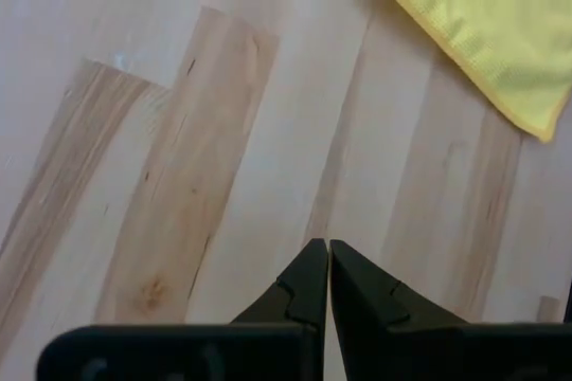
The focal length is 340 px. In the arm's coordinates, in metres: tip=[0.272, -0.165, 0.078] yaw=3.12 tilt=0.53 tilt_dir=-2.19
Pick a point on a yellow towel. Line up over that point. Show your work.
Yellow towel: at (516, 41)
Spot straight below the gripper: (272, 241)
Gap right in the image ~ 0.161 m
Gap up in the image ~ 0.128 m
Image right, in the arm's axes = (cos(yaw), sin(yaw)) = (cos(3.12), sin(3.12)) = (-1.000, 0.022)
Image up, in the arm's axes = (-sin(yaw), cos(yaw)) = (-0.022, -1.000)
Move = gap right * image right + gap up * image up = 0.161 * (-1.000, 0.022) + 0.128 * (-0.022, -1.000) = (-0.164, -0.124) m
Goal = tip + move = (0.272, -0.165) + (-0.164, -0.124) = (0.108, -0.289) m
Distance to move = sqrt((-0.164)**2 + (-0.124)**2) = 0.206 m
Lined up already (within 0.02 m)? 0.206 >= 0.02, so no
